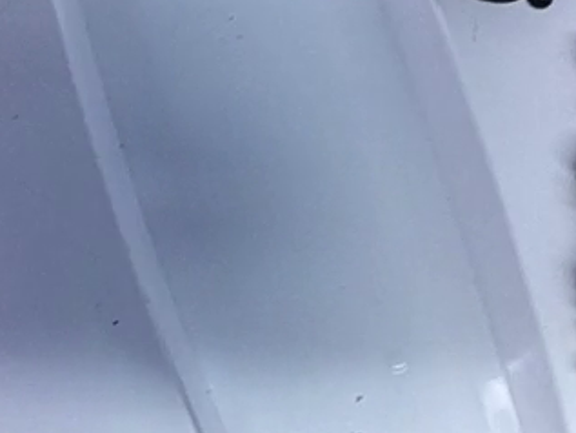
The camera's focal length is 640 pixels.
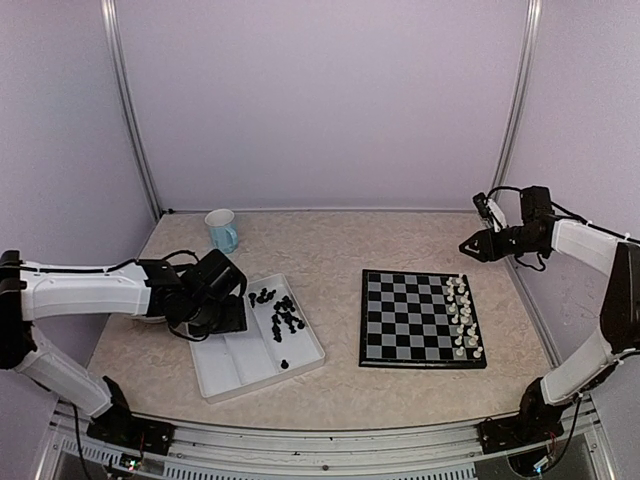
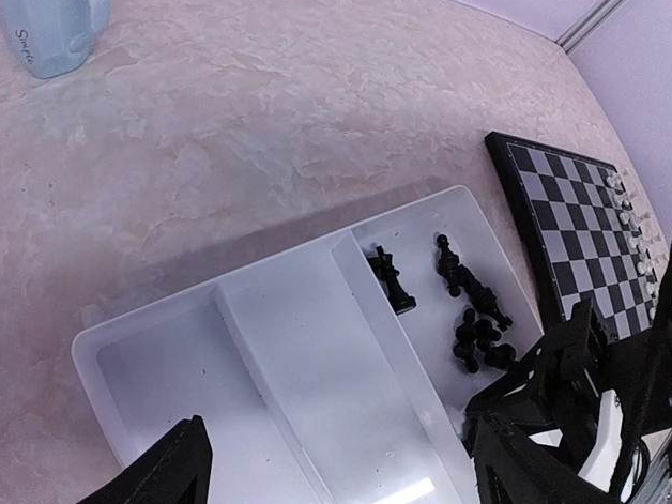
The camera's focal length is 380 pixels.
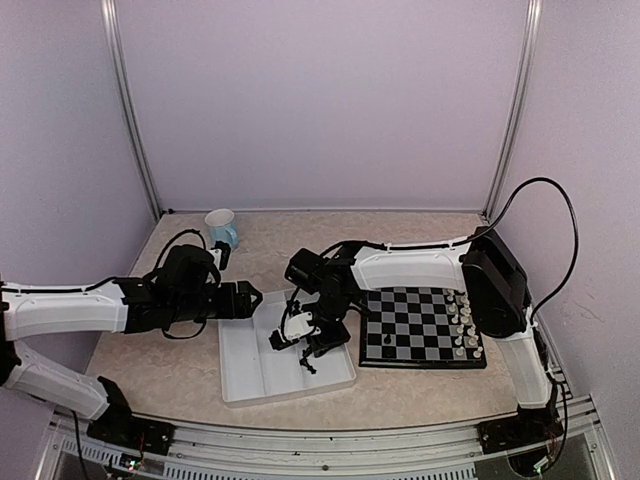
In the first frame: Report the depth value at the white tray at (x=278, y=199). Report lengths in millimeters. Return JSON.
{"result_mm": 165}

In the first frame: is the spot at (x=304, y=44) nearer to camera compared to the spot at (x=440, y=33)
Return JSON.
{"result": false}

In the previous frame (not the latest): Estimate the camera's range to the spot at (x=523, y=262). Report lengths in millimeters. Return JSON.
{"result_mm": 309}

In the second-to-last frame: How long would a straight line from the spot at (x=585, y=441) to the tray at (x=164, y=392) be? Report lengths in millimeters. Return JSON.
{"result_mm": 223}

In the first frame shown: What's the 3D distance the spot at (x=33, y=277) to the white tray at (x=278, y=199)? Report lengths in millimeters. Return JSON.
{"result_mm": 68}

